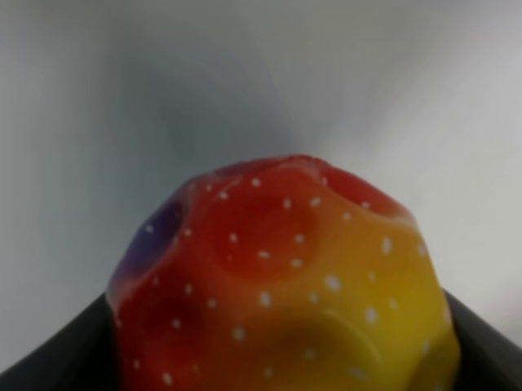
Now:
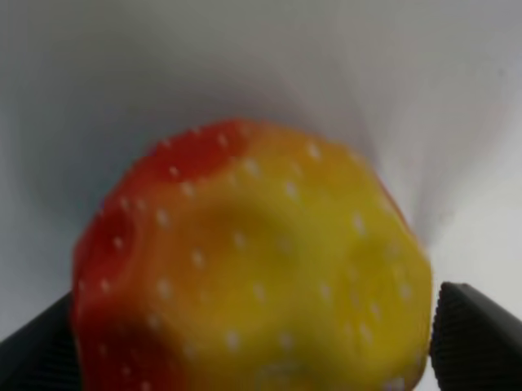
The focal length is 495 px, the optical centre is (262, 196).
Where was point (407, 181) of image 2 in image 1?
[380, 175]
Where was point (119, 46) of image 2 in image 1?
[169, 79]
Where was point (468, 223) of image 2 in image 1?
[430, 208]
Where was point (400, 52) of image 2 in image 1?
[368, 79]
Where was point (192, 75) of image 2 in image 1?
[219, 98]
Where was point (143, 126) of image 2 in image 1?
[184, 136]
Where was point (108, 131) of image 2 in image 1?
[160, 139]
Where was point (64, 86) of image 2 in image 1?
[130, 108]
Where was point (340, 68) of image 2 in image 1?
[325, 92]
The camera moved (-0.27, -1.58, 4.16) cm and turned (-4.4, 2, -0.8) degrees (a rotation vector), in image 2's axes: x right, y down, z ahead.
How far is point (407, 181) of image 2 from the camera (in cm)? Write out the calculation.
In image 1: (380, 175)
Lens distortion: small
Without the rotation = (380, 175) rotated by (4.4, -2, 0.8) degrees = (363, 139)
Shift in x = 363 - 407 = -44 px
Pixels from centre = 363 - 262 = 101 px
Depth = (focal length * move right - pixels from centre * move ahead) / shift = (495 * (-0.27) - 101 * 4.16) / (-44) = (-133.65 - 420.16) / (-44) = -553.81 / (-44) = 12.6 cm
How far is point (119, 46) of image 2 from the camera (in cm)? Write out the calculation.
In image 1: (169, 79)
Lens distortion: small
Without the rotation = (169, 79) rotated by (4.4, -2, 0.8) degrees = (151, 36)
Shift in x = 151 - 119 = 32 px
Pixels from centre = 151 - 262 = -111 px
Depth = (focal length * move right - pixels from centre * move ahead) / shift = (495 * (-0.27) - (-111) * 4.16) / 32 = (-133.65 - (-461.76)) / 32 = 328.11 / 32 = 10.3 cm
